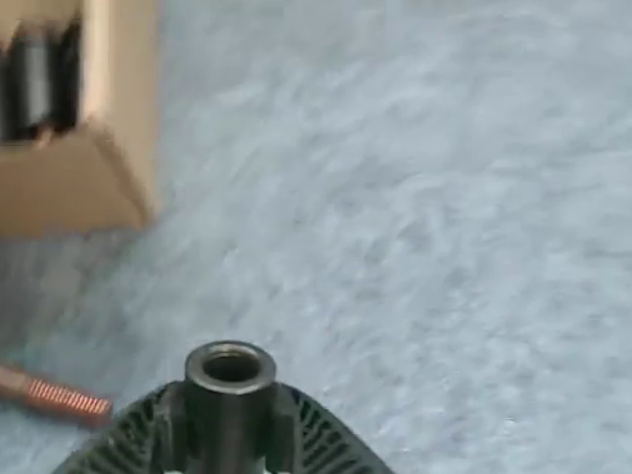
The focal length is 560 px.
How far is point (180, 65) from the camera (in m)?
0.226
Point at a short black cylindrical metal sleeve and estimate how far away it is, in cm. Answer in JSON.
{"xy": [229, 387], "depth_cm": 11.2}
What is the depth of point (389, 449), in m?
0.187
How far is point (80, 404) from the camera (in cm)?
18.8
